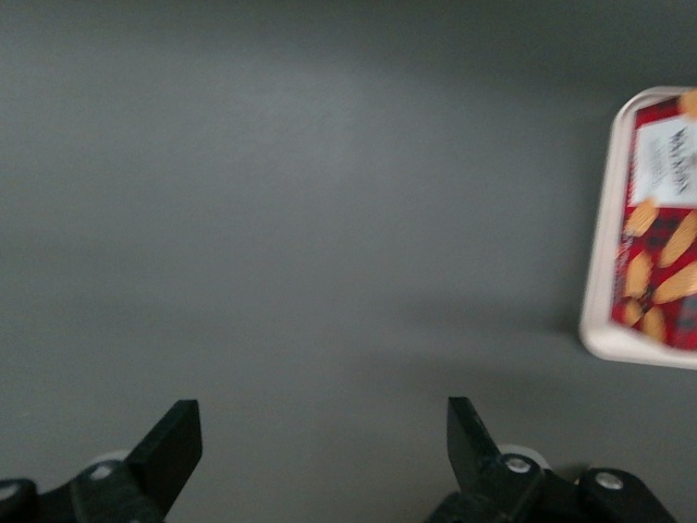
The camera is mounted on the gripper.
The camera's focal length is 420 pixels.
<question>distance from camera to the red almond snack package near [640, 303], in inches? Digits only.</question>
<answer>16.3</answer>
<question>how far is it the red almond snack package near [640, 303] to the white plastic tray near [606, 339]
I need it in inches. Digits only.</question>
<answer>2.0</answer>
